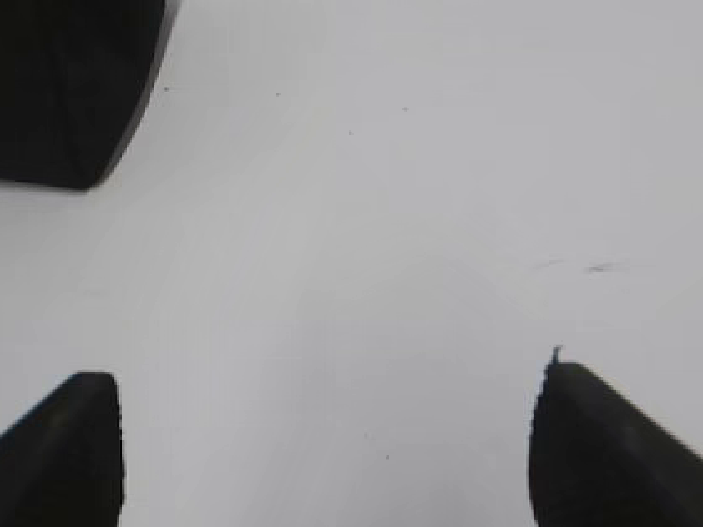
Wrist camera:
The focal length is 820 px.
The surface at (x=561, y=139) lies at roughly 16.9 in from the camera.
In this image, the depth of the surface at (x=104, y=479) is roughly 4.3 in.
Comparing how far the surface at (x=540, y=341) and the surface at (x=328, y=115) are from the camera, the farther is the surface at (x=328, y=115).
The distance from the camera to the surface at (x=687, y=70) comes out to 18.2 in.
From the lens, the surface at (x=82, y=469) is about 4.0 in away.
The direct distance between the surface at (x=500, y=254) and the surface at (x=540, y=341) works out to 1.9 in.
